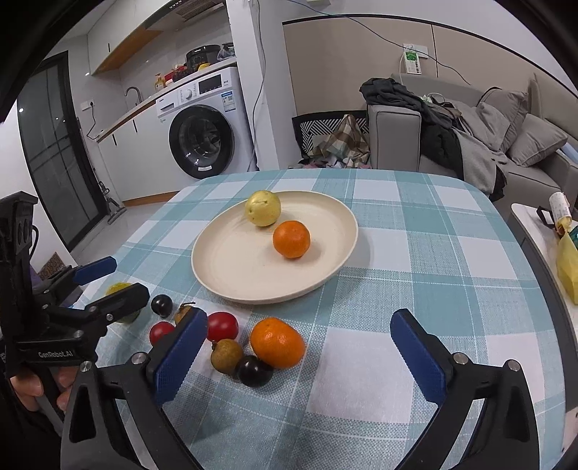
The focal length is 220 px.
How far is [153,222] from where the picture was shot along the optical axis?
15.36 inches

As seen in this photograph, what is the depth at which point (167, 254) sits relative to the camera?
296 mm

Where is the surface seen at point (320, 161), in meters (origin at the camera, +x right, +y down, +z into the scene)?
(0.151, -0.639, 1.499)

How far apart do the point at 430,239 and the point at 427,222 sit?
38mm

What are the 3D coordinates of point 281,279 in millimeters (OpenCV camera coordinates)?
(-18, 30, 225)

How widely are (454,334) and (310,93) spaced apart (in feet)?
5.394

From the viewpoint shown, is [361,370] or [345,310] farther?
[345,310]

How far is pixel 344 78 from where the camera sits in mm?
1157

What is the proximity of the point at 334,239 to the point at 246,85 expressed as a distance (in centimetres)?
108.1

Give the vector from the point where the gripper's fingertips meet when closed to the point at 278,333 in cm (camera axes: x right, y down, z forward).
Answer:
(-1.5, 1.9, 1.1)

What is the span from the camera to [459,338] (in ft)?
0.470

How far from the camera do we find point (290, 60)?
1132mm

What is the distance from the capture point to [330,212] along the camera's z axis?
28.7 cm

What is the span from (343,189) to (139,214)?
1924 mm

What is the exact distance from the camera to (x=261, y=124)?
1030 millimetres

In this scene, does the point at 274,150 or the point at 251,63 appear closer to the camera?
the point at 251,63

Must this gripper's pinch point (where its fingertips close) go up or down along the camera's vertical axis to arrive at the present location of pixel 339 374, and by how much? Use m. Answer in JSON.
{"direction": "down", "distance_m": 0.057}

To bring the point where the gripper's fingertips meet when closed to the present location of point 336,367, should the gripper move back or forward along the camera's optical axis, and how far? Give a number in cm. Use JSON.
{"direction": "forward", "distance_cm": 2.2}

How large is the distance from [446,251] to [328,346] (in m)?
0.176

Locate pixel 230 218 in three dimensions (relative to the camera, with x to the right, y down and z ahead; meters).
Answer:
(-0.099, -0.045, 0.306)

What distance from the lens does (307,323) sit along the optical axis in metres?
0.186

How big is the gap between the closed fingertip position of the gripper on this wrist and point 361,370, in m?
0.073

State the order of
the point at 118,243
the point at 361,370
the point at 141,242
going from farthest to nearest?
1. the point at 118,243
2. the point at 141,242
3. the point at 361,370

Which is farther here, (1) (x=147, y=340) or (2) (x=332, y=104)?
(2) (x=332, y=104)

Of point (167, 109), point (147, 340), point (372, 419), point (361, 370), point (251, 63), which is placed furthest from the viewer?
point (167, 109)

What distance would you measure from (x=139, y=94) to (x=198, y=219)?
88.64 inches

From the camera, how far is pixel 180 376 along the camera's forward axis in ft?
0.233
